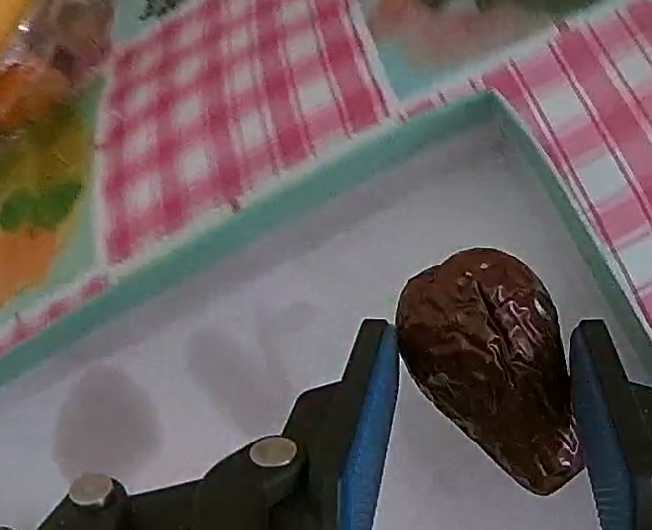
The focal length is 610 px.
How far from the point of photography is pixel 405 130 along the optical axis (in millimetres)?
162

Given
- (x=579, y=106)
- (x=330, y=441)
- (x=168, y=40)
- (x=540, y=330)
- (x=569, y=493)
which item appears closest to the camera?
(x=330, y=441)

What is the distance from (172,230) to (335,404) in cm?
14.1

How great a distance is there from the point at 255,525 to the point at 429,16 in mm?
178

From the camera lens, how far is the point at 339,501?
3.01 inches

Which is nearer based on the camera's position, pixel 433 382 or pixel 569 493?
pixel 433 382

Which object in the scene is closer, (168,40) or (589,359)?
(589,359)

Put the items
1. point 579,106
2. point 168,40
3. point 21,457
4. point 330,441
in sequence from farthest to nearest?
point 168,40 > point 21,457 > point 579,106 > point 330,441

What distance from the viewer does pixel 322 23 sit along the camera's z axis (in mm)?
222

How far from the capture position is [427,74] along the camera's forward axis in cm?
18.9

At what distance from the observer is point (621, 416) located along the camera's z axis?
0.265 feet

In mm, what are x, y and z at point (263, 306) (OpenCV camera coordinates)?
(-20, 13, 196)

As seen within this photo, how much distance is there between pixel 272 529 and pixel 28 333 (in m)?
0.21

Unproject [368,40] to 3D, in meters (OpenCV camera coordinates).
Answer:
(0.013, -0.079, 0.205)

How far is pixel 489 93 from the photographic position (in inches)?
6.25

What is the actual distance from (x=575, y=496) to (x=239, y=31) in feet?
0.71

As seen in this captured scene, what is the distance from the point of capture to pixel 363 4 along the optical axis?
0.21 m

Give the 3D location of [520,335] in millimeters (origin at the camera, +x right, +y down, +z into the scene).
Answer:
(37, 14, 112)

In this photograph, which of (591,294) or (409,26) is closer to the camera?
(591,294)

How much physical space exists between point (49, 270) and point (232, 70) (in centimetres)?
11.8

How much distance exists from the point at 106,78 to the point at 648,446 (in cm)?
28.5

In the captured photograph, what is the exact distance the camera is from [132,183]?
23.9 centimetres

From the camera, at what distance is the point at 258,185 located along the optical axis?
0.678 ft
